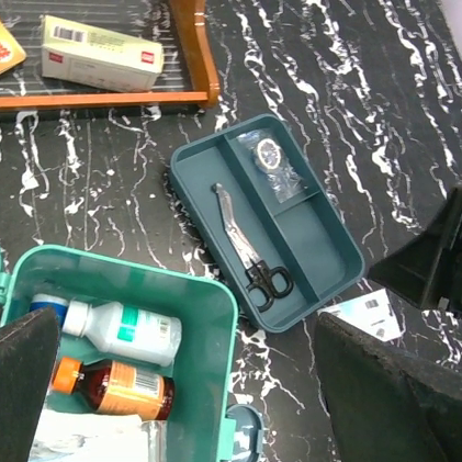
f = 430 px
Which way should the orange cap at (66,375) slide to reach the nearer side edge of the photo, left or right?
Left
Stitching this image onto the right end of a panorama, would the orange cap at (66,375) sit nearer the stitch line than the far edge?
Yes
